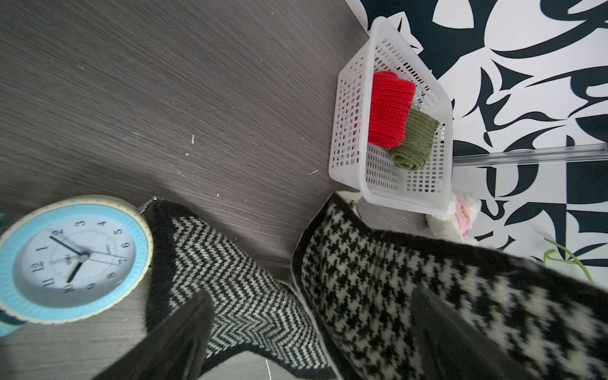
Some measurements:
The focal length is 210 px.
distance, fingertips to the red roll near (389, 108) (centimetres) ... 37.2
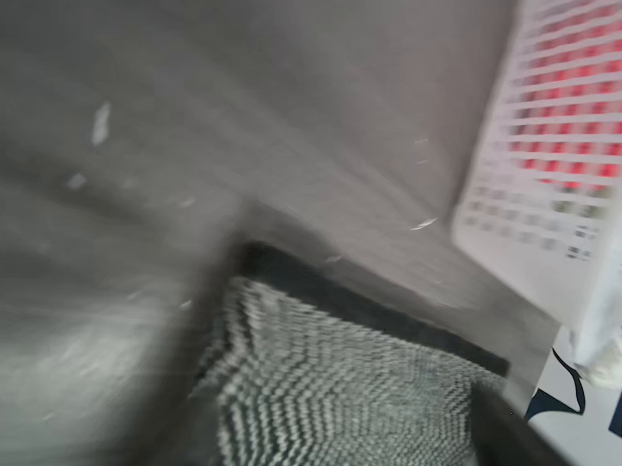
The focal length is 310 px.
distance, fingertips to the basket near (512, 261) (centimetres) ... 15.5
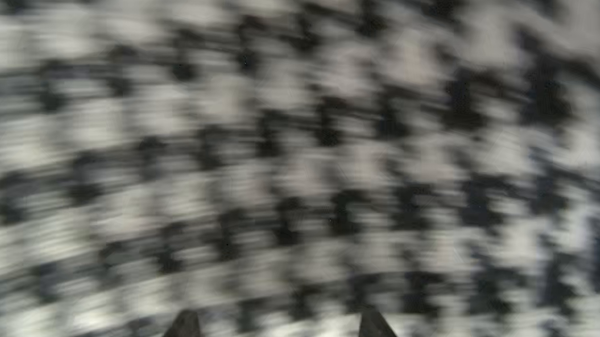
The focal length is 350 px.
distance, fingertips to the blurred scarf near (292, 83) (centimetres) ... 6.6
